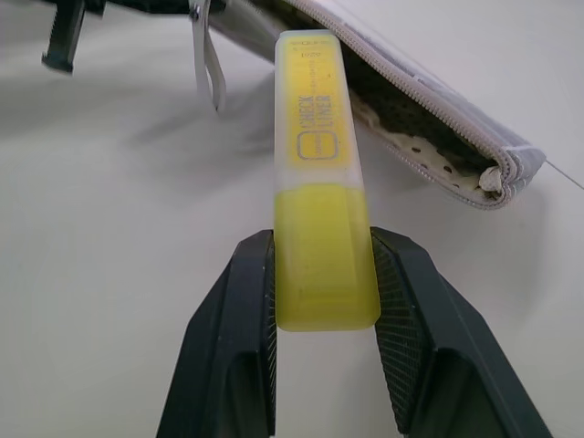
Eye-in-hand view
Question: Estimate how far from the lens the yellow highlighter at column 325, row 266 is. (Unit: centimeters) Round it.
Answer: About 8 cm from the camera.

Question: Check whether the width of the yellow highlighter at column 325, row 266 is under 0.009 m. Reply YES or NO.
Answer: NO

